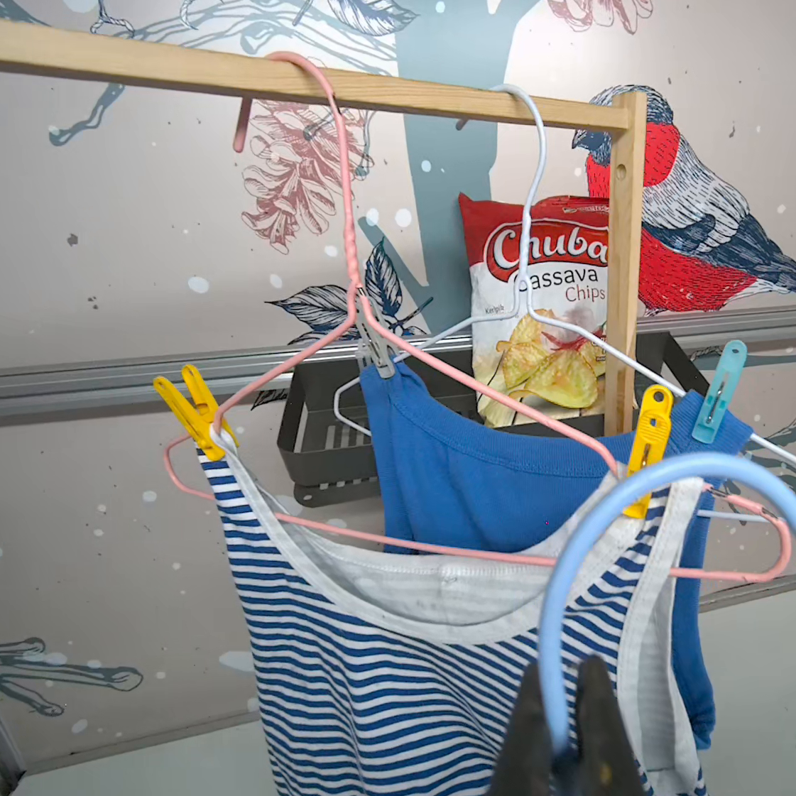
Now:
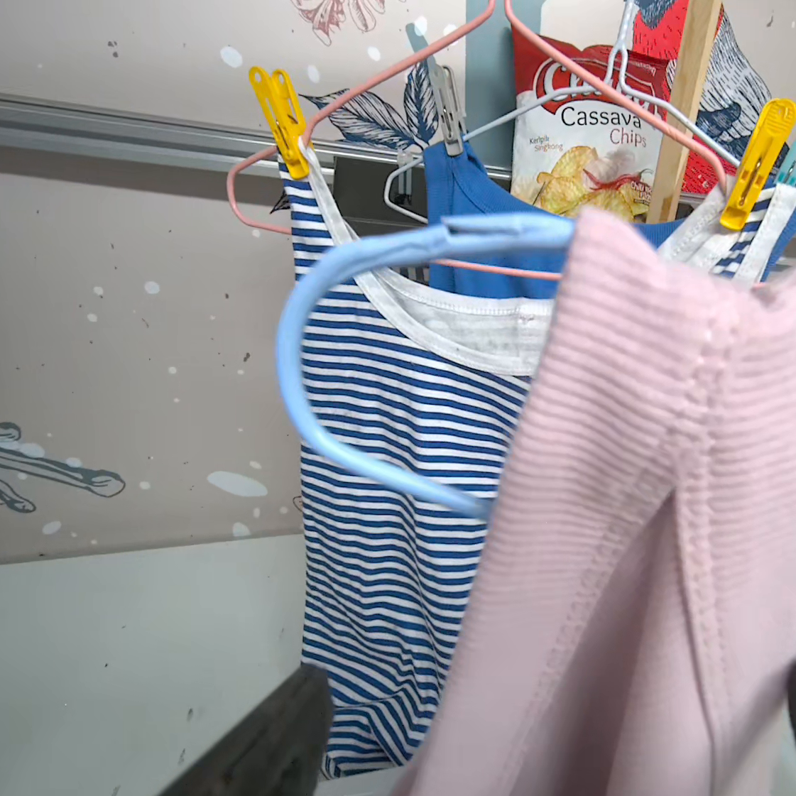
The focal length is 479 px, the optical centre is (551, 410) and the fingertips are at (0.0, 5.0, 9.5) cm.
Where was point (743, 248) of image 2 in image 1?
[649, 539]
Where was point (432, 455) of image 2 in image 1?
[372, 721]
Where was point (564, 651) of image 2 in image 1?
out of view
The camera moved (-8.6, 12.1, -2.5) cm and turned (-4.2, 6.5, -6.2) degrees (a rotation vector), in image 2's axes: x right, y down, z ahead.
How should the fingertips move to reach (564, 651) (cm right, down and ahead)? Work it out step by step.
Same point in image 1: out of view, so can't triangulate
Depth by eye ≈ 8.6 cm
Right of the camera ≈ 0.2 cm
Down from the camera ≈ 4.0 cm
Offset = (right, down, depth) - fingertips = (0.2, 4.0, 8.6) - (0.0, 5.0, 9.5) = (0.2, -1.0, -0.9) cm
Between the fingers? maybe
